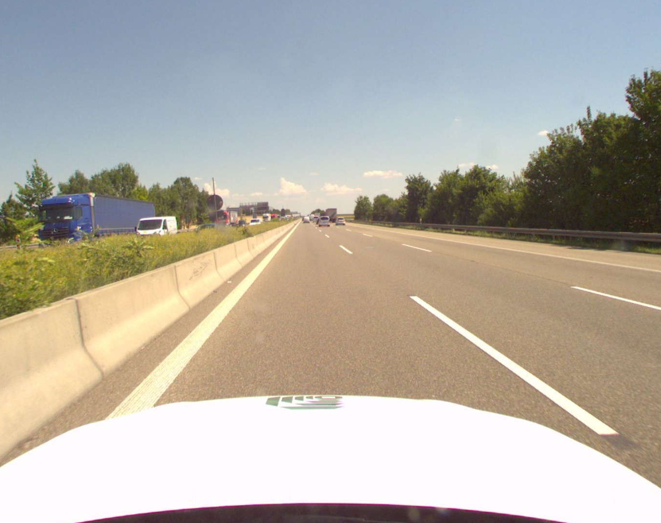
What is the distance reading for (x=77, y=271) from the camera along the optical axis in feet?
18.8

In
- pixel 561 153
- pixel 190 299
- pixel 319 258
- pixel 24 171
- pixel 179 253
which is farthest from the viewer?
pixel 24 171

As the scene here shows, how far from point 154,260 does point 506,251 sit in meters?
16.9

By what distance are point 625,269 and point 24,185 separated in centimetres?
4632

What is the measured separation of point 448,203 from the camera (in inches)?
2154

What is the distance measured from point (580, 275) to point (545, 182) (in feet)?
77.4

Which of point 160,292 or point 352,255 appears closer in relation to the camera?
point 160,292

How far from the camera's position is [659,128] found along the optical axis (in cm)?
2209

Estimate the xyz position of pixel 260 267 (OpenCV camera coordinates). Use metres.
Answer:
(-2.33, 0.16, 15.24)

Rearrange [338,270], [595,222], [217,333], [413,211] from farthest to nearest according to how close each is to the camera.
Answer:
[413,211] → [595,222] → [338,270] → [217,333]

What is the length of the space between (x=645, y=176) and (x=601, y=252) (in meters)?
6.55

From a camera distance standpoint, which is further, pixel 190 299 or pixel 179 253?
pixel 179 253

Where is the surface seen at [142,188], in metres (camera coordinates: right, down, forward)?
(-28.92, -10.98, 69.20)

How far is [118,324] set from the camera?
5364mm

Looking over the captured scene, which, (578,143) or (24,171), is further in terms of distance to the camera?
(24,171)

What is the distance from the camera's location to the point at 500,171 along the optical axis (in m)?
47.1

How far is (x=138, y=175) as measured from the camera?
63783 millimetres

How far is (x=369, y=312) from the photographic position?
7.92m

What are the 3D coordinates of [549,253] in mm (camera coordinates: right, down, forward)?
(8677, -397, 19648)

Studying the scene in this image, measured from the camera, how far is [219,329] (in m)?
6.62

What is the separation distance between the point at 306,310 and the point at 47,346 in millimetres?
4604

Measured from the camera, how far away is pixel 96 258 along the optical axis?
787 centimetres

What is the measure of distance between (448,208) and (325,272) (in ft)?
143
